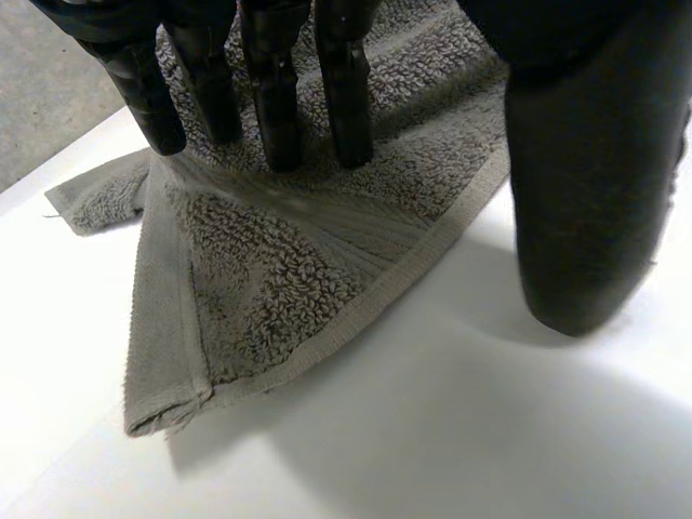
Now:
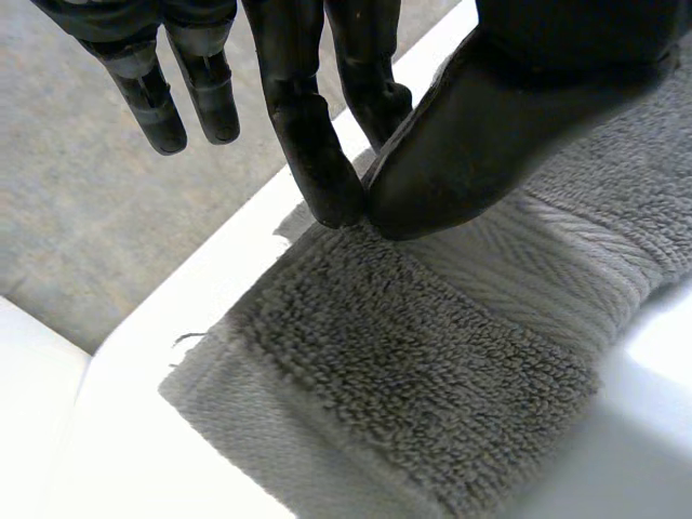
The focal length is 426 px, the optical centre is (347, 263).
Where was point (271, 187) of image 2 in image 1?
[48, 169]
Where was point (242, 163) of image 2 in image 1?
[7, 134]
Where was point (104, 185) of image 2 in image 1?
out of view
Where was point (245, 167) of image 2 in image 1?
[12, 138]
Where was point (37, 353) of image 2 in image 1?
out of view
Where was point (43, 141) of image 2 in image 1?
out of view
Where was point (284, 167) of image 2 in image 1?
[71, 144]
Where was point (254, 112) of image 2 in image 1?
[24, 70]
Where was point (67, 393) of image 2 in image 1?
out of view
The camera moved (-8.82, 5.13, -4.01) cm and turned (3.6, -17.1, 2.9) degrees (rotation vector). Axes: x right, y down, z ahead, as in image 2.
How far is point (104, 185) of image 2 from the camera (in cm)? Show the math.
Match in image 1: out of view, so can't triangulate
Depth by eye ≈ 60.1 cm
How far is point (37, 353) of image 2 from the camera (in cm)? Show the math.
Match in image 1: out of view, so can't triangulate
Depth by eye ≈ 53.2 cm
